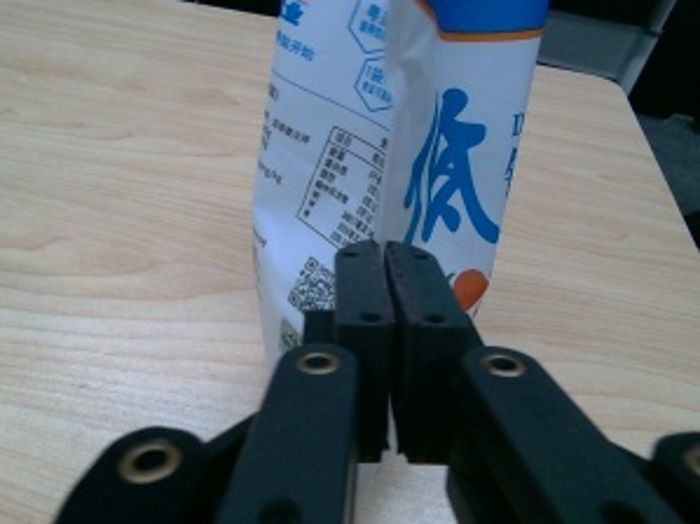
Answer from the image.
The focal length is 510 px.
From this vantage point, how far off is the spot at pixel (626,108)?
41.6 centimetres
Which one is closer up, the spot at pixel (202,129) or the spot at pixel (310,99)?
the spot at pixel (310,99)
what is distance of the spot at pixel (209,176) to the camera
28.9 centimetres
What's the camera depth reading for the spot at pixel (616,22)?
142.1 centimetres
